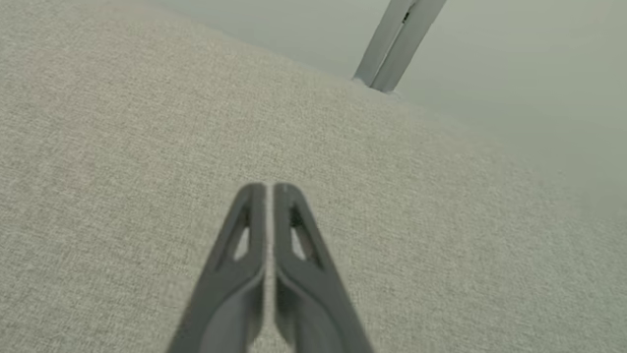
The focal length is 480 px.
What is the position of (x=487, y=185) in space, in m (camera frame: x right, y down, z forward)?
(0.135, 0.007, 0.393)

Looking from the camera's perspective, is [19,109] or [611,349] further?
[611,349]

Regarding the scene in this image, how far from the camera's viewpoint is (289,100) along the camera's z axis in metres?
0.38

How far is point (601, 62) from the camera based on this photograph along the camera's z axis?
2.586ft

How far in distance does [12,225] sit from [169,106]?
13.4 centimetres

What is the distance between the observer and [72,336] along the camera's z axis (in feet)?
0.58

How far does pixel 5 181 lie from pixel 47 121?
5.2cm

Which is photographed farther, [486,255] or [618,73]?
[618,73]

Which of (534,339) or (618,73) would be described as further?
(618,73)

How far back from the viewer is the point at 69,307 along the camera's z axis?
18.6 cm

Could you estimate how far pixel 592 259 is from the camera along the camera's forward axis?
36.5 cm

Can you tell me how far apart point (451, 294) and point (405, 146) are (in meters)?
0.14

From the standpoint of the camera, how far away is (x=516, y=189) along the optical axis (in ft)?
1.34

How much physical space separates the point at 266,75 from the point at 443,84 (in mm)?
486

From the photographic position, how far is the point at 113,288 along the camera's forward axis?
0.20 metres

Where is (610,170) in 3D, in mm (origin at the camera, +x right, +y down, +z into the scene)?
(522, -11, 907)

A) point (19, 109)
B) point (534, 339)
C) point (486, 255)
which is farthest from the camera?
point (486, 255)

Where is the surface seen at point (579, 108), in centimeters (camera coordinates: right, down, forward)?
(43.3, -11.2, 83.6)

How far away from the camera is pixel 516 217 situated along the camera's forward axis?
0.37m

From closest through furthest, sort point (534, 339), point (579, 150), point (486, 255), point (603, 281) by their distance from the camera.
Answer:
1. point (534, 339)
2. point (486, 255)
3. point (603, 281)
4. point (579, 150)

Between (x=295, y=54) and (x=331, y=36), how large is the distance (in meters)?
0.06

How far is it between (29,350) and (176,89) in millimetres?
205

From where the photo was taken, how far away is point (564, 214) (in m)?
0.40
